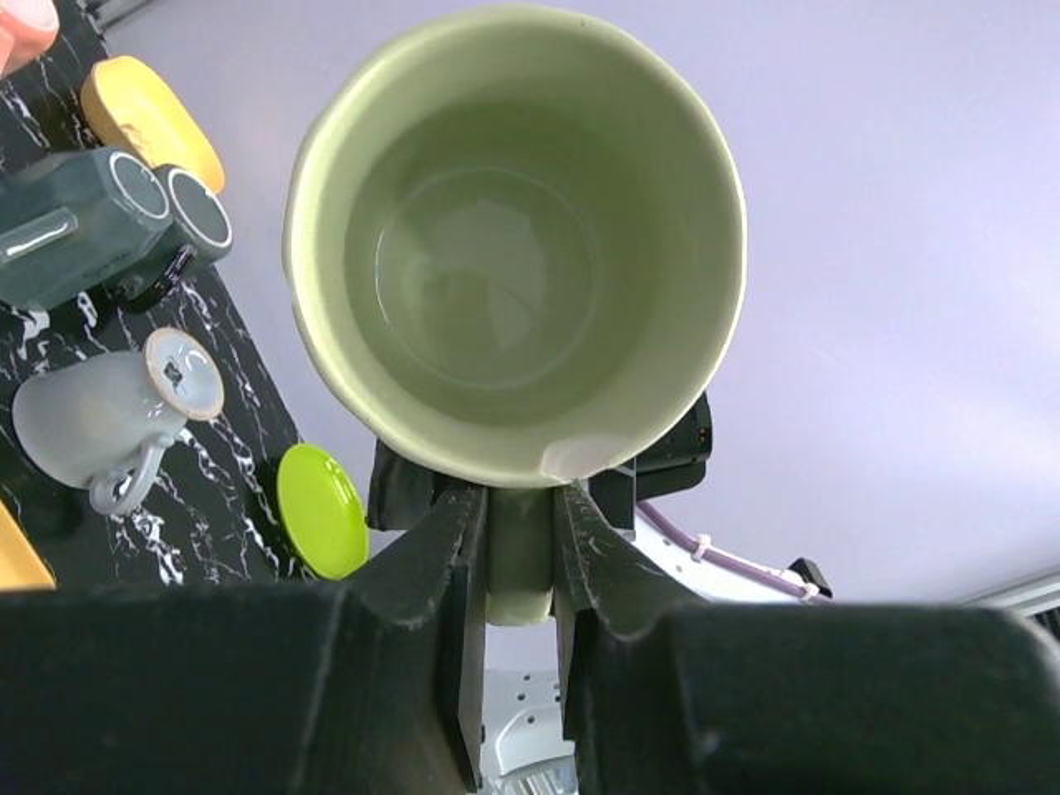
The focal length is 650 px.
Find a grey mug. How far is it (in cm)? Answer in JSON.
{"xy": [108, 406], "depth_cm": 39.8}
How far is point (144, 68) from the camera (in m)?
0.64
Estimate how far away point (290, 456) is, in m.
0.65
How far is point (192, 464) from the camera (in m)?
0.53
